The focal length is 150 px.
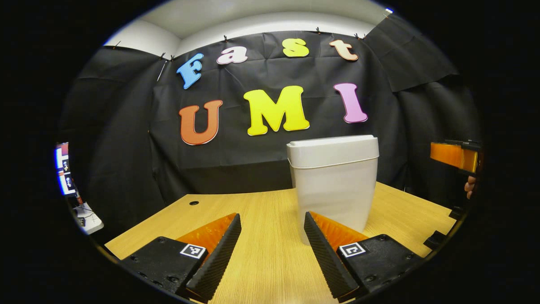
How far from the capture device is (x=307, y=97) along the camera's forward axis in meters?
0.711

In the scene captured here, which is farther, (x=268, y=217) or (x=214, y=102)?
(x=214, y=102)

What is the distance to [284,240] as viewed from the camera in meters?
0.311

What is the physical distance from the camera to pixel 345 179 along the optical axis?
0.719 feet

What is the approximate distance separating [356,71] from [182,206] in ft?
4.261

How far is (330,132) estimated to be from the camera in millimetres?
696

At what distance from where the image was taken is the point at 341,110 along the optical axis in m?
0.686

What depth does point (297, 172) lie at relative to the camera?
0.233 m

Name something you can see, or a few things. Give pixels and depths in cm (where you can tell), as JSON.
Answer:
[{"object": "white garbage bin", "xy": [333, 184], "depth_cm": 22.2}, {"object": "wooden desk", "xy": [267, 215], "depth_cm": 46.1}, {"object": "small white table", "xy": [90, 219]}, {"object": "lit screen", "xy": [63, 170]}]

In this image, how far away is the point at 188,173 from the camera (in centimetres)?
72.2

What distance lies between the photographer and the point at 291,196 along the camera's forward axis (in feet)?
2.003

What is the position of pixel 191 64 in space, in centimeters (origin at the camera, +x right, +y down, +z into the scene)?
(-56.2, -70.8, 72.3)

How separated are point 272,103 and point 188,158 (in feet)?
1.911

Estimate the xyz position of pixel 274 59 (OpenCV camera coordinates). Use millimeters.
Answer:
(24, -659, 727)

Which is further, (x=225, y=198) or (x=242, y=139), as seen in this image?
(x=242, y=139)

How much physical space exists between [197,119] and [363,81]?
105.4cm

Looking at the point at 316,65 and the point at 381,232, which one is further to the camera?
the point at 316,65

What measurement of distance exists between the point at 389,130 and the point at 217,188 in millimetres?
1108
